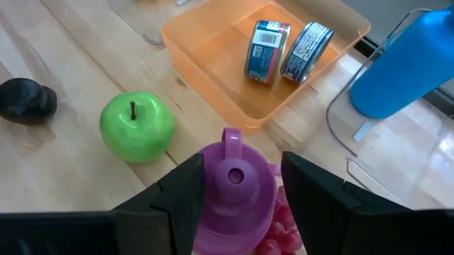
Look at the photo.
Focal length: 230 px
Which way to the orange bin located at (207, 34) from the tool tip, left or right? left
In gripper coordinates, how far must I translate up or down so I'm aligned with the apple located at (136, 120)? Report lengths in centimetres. 2.4 down
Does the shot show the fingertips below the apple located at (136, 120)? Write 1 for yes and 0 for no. 1
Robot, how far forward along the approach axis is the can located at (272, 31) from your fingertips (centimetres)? 21.5
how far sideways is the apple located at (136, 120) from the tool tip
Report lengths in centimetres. 10.4 left
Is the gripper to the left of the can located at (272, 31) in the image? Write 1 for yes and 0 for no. 1
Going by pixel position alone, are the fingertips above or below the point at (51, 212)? above
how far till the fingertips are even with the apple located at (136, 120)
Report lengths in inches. 5.2
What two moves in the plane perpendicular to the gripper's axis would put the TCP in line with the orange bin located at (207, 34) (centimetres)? 4.1 left, 6.3 up
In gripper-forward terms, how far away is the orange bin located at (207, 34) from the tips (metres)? 0.304
